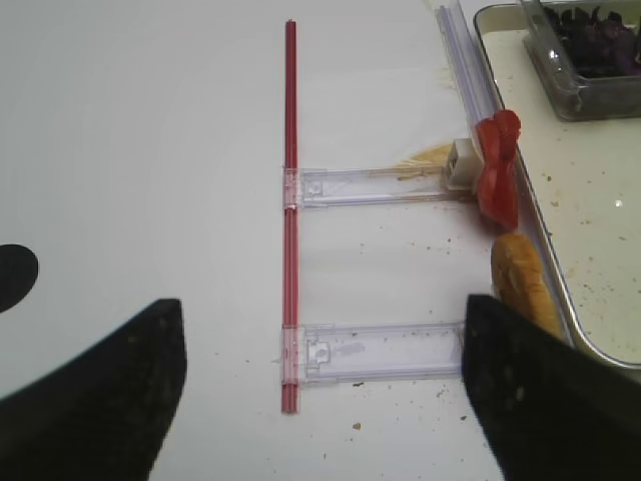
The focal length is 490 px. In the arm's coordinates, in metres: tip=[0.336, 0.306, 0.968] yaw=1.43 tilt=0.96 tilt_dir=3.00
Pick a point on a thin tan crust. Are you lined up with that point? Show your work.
Thin tan crust: at (517, 278)
Spot straight below the gripper: (320, 459)
Offset right in the picture ~ 0.107 m
Offset up in the picture ~ 0.075 m
Picture right, in the arm's axes = (cos(yaw), sin(yaw)) = (cos(1.43), sin(1.43)) = (0.140, 0.990)
Picture up, in the arm's axes = (-sin(yaw), cos(yaw)) = (-0.990, 0.140)
Move = offset right * picture right + offset up * picture up = 0.107 * (0.140, 0.990) + 0.075 * (-0.990, 0.140) = (-0.059, 0.116) m
Goal = tip + move = (0.336, 0.306) + (-0.059, 0.116) = (0.277, 0.422) m
Distance to move = sqrt((-0.059)**2 + 0.116**2) = 0.130 m
Lined up (within 0.02 m)? 0.130 >= 0.02, so no
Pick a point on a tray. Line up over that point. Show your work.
Tray: at (586, 199)
Spot straight below the gripper: (320, 459)
Offset right in the picture ~ 0.211 m
Offset up in the picture ~ 0.180 m
Picture right, in the arm's axes = (cos(yaw), sin(yaw)) = (cos(1.43), sin(1.43)) = (0.140, 0.990)
Picture up, in the arm's axes = (-sin(yaw), cos(yaw)) = (-0.990, 0.140)
Move = offset right * picture right + offset up * picture up = 0.211 * (0.140, 0.990) + 0.180 * (-0.990, 0.140) = (-0.149, 0.234) m
Goal = tip + move = (0.336, 0.306) + (-0.149, 0.234) = (0.187, 0.540) m
Distance to move = sqrt((-0.149)**2 + 0.234**2) = 0.277 m
Lined up to begin with (within 0.02 m)? 0.277 >= 0.02, so no
